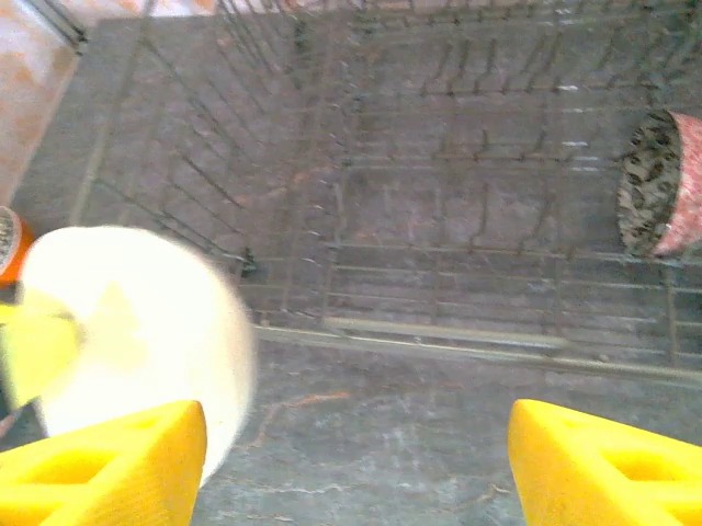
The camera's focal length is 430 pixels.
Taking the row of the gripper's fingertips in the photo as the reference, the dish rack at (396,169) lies above it.
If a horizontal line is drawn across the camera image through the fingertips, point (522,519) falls below it.
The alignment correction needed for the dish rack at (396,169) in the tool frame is 0.047 meters to the right and 0.052 meters down.
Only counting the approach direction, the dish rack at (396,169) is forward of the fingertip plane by 0.429 meters.
